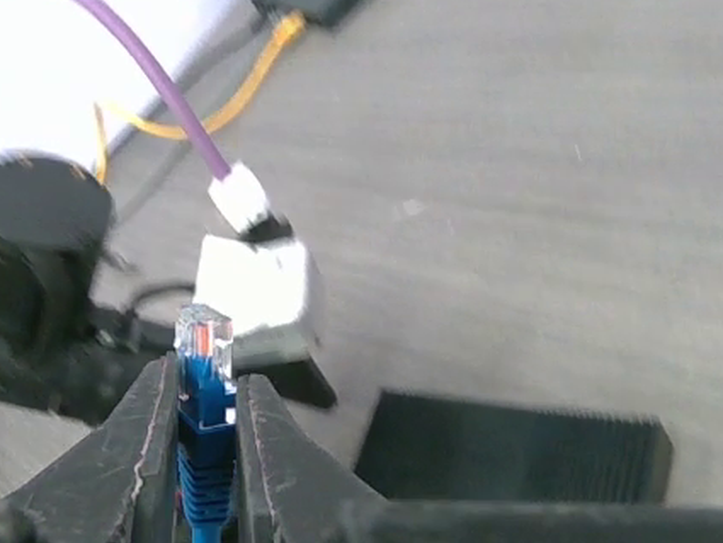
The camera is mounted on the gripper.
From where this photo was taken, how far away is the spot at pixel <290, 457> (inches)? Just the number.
3.8
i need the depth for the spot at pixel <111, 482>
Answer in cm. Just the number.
8.3
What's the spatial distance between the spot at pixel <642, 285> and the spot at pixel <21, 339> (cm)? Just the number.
31.2
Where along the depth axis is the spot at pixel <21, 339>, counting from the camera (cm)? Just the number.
28.5
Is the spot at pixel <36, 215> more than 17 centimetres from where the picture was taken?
yes
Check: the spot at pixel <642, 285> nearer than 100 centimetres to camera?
yes
